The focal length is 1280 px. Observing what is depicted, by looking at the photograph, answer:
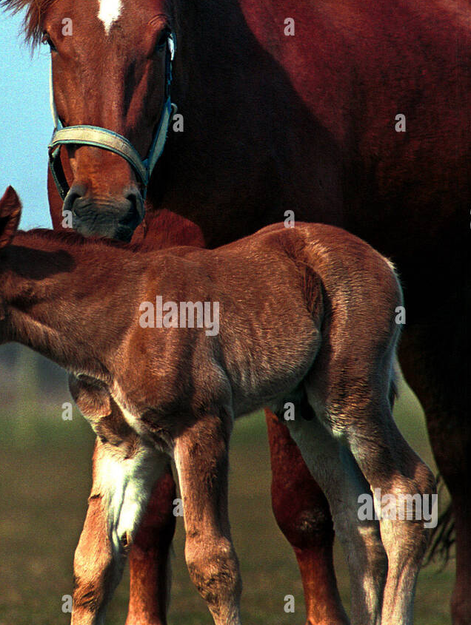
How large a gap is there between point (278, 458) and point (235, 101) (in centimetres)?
160

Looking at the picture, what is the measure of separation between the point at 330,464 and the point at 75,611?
1183 mm

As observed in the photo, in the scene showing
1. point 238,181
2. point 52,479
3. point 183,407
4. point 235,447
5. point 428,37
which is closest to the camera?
point 183,407

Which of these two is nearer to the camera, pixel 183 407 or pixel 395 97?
pixel 183 407

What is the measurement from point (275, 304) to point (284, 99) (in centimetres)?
140

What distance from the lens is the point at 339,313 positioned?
4.88 metres

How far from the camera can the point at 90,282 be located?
4550 millimetres

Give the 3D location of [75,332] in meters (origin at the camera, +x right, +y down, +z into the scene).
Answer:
(-0.56, 0.07, 4.48)

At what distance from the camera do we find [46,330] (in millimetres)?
4487

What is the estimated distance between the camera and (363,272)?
494 centimetres

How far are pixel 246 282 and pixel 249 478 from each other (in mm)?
16674

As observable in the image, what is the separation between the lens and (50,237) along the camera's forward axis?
15.1 feet

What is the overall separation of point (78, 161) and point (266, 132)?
3.67ft

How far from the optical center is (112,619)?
10.4m

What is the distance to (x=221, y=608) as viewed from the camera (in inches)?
174

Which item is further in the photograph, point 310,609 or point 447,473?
point 447,473

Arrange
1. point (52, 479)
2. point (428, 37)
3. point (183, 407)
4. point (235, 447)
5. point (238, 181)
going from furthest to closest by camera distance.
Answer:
point (235, 447) > point (52, 479) > point (428, 37) > point (238, 181) > point (183, 407)

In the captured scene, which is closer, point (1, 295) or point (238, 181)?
point (1, 295)

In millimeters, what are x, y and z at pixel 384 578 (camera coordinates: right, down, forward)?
(580, 1034, 4990)

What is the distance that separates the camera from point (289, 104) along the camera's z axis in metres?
5.79

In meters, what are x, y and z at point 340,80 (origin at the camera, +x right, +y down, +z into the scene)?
(0.49, -1.09, 6.07)

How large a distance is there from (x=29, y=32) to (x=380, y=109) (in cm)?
183

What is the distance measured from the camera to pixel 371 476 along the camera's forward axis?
4.91 metres
